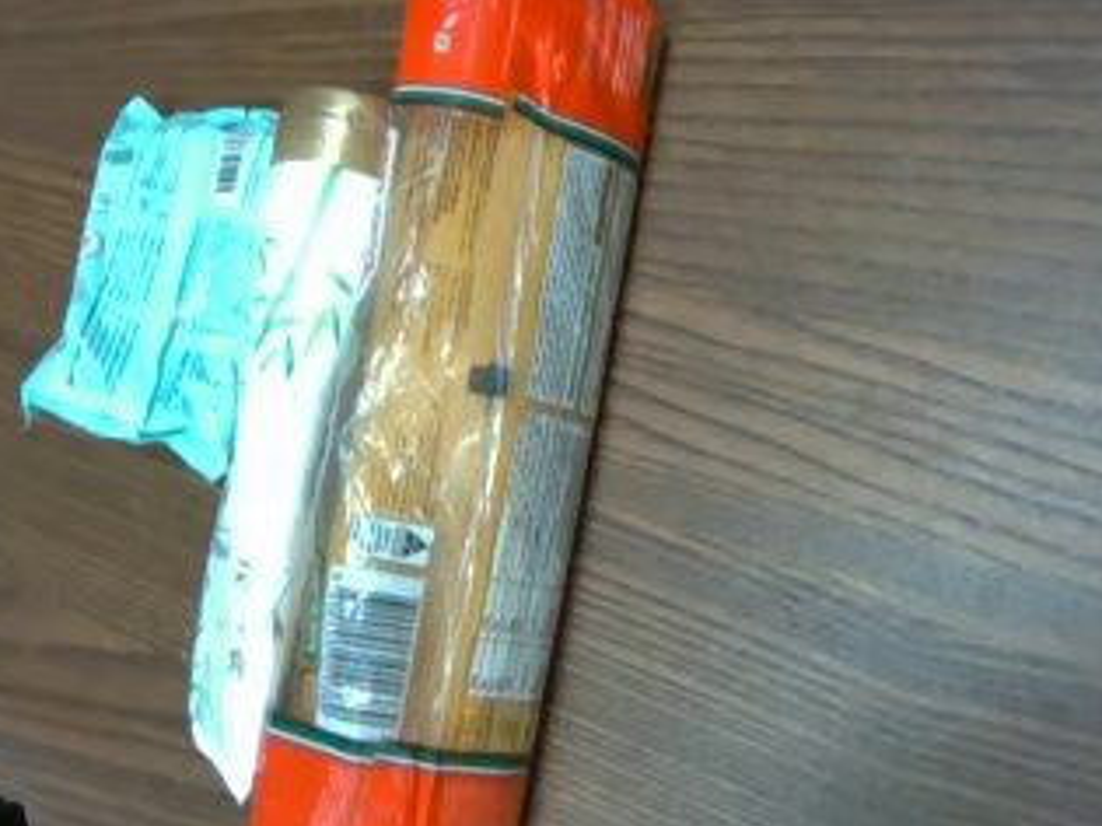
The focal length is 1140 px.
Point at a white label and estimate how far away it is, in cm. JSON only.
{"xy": [554, 442], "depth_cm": 33.0}
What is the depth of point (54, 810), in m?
0.41
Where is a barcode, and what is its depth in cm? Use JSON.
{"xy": [369, 652], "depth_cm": 30.4}
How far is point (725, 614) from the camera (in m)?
0.33
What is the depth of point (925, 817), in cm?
30.0
